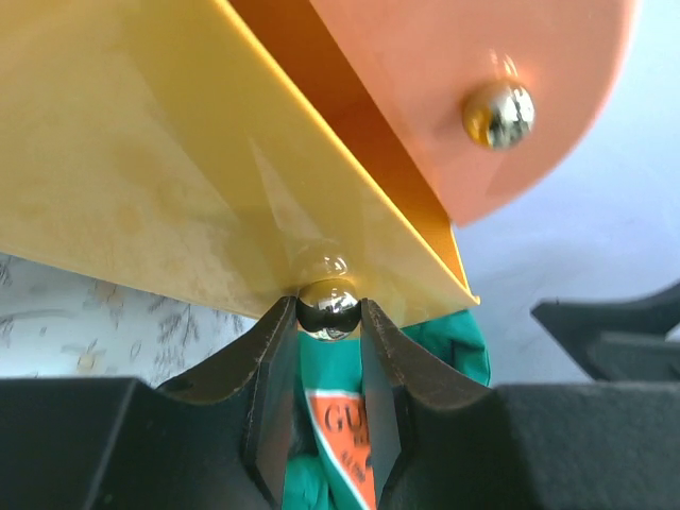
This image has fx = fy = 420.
**If I'm looking through this camera, how far away is pixel x=369, y=228 (m)? Number only.**
0.118

**Give me the depth of pixel x=273, y=370. Measure in m. Number only.**
0.086

**Report the depth difference of pixel x=630, y=150 with respect to pixel x=490, y=126. Measure in m. Number only.**
0.257

**What's the camera's distance to pixel x=562, y=278 (m)? Number only.**
0.447

**quick q: pixel x=435, y=344 under 0.2 m from the cam? (Y/N)**
N

**Say whether pixel x=354, y=325 is located less than 0.1 m from the camera that shot this. (Y/N)**
N

